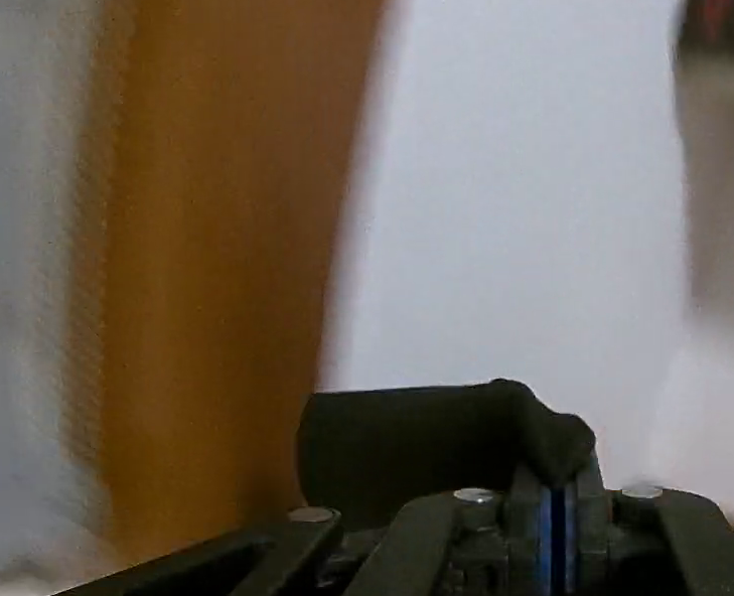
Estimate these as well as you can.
Along the camera's viewing axis, pixel <592, 288> is 585 mm out.
The 3D distance between pixel <422, 122> and pixel <480, 542> comes to 319 mm.
The distance between the lens and pixel <480, 542> is 94 mm.
Along the camera's viewing axis, pixel <55, 407> is 296 mm out.
The estimated distance from pixel <592, 288> to pixel <661, 243> is 114 mm.
Out of pixel <661, 243> and pixel <422, 122>, the one further from the camera is pixel <661, 243>.
